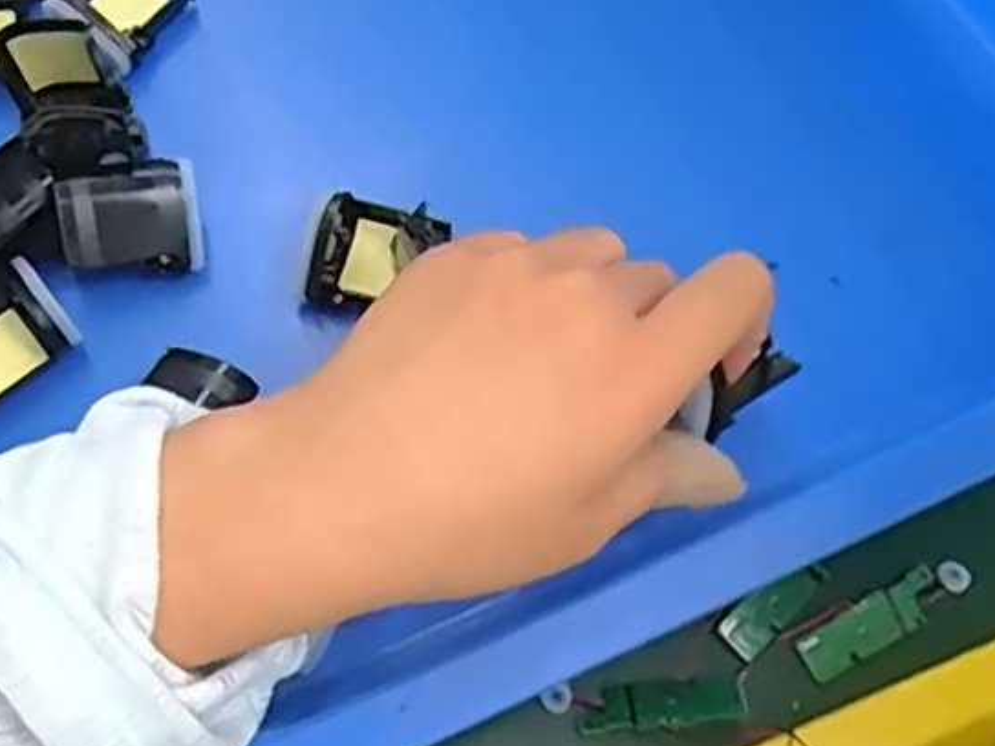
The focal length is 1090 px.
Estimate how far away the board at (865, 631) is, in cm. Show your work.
Edge pixels: (803, 666), (935, 586)
True span ≈ 4.2 cm
Span in the image = √((935 − 803)² + (666 − 586)²) = 154 px
Distance from the camera = focal length × true span / span in the image = 1090 × 4.2 / 154 = 29.7 cm
